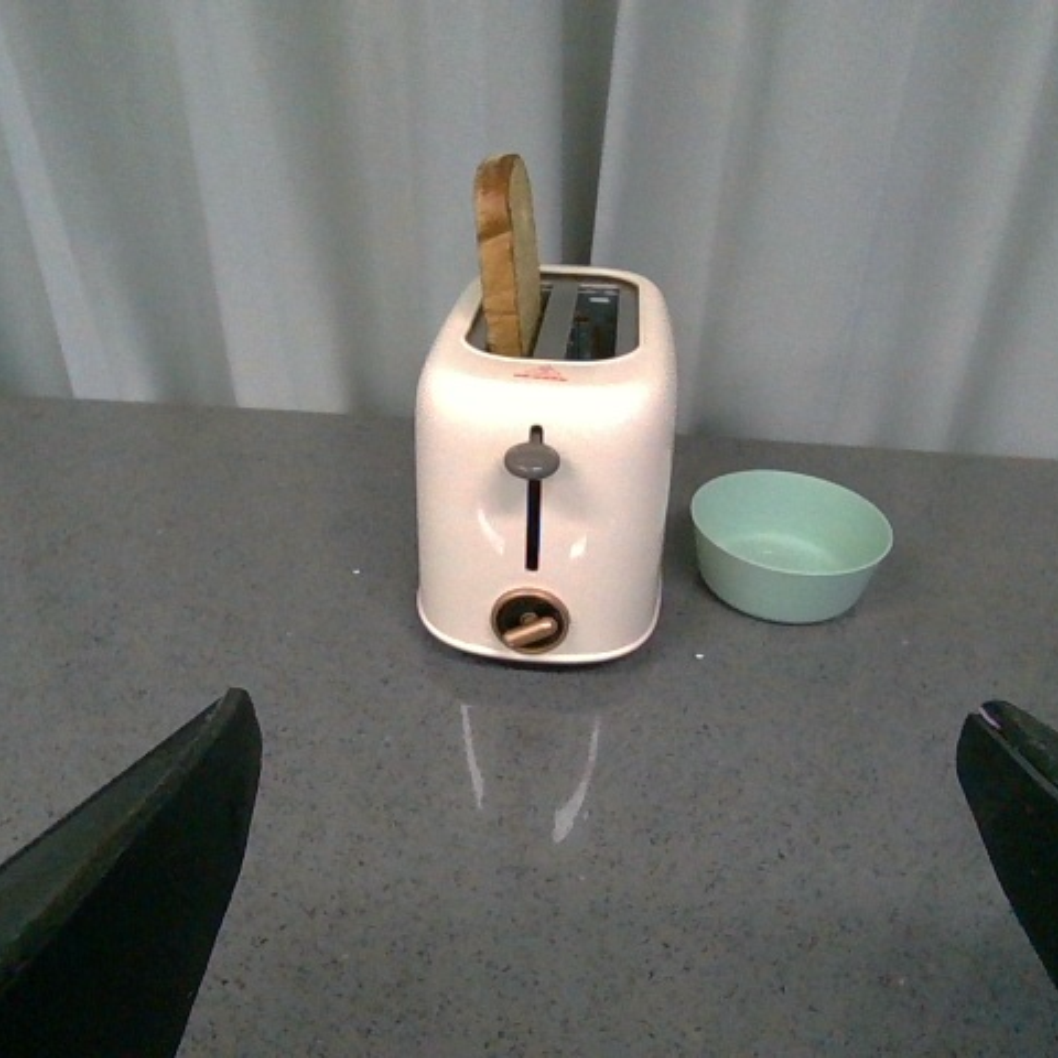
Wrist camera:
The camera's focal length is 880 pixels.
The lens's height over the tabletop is 31.0 cm.
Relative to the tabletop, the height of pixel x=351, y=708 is 0.0 cm.
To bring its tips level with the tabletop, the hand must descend 23.9 cm.
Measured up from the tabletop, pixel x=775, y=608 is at 1.5 cm.
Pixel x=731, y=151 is 22.7 cm above the tabletop.
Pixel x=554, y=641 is 3.7 cm above the tabletop.
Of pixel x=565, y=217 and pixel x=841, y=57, pixel x=565, y=217 is lower.
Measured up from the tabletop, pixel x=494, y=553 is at 8.2 cm.
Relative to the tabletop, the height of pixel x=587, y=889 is 0.0 cm.
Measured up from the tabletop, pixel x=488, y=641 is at 2.9 cm.
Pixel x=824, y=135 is 24.1 cm above the tabletop.
